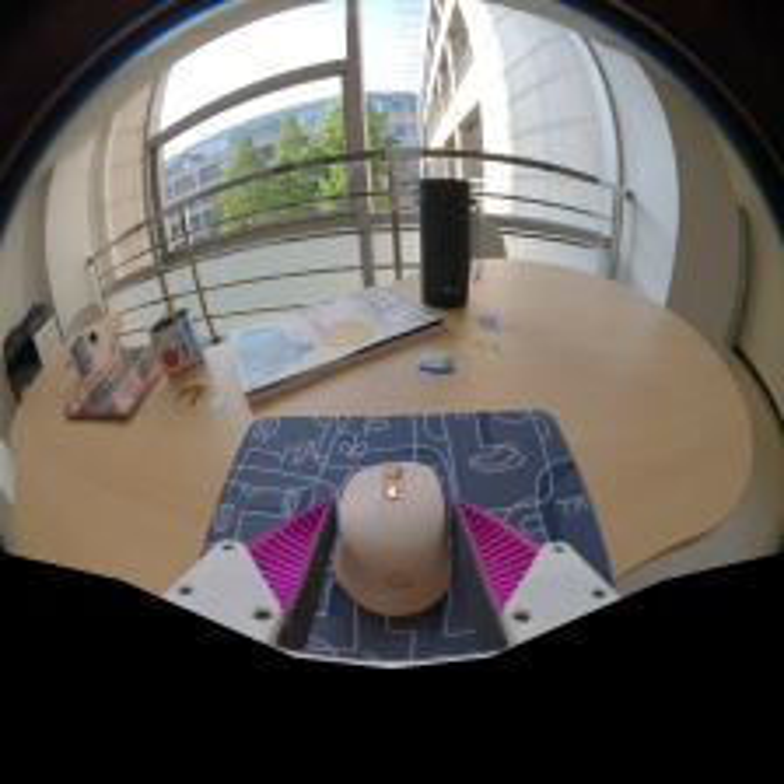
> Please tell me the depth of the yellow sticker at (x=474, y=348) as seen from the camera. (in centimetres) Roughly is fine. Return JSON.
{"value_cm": 39}
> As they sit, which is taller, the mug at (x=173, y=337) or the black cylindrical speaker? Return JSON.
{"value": "black cylindrical speaker"}
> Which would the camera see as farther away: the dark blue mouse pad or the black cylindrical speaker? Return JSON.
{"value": "black cylindrical speaker"}
